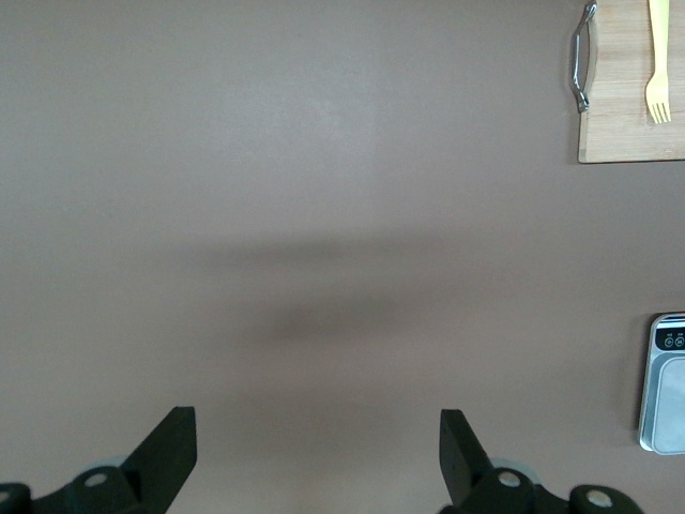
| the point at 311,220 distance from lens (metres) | 0.503 |
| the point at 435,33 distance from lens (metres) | 0.465 |
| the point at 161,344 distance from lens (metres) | 0.527 |
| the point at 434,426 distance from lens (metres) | 0.575 |
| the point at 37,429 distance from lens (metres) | 0.544 |
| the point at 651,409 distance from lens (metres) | 0.559 |
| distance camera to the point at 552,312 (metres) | 0.547 |
